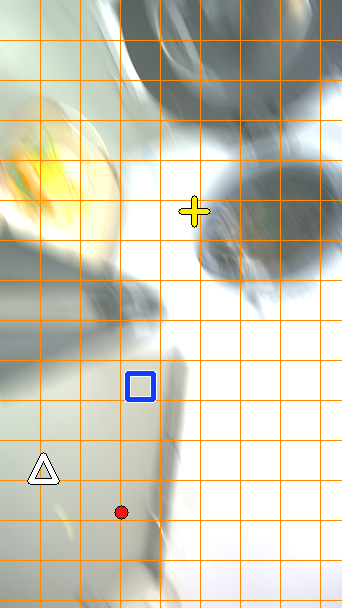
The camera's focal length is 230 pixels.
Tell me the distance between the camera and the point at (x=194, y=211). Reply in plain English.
Around 0.615m.
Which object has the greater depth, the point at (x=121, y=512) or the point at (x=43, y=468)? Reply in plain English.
The farther one is the point at (x=121, y=512).
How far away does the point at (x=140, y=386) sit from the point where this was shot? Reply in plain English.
About 0.897m from the camera.
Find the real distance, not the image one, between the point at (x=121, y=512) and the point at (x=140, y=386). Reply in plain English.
0.430m or so.
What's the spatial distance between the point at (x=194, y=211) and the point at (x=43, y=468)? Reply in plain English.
It comes to 0.767m.
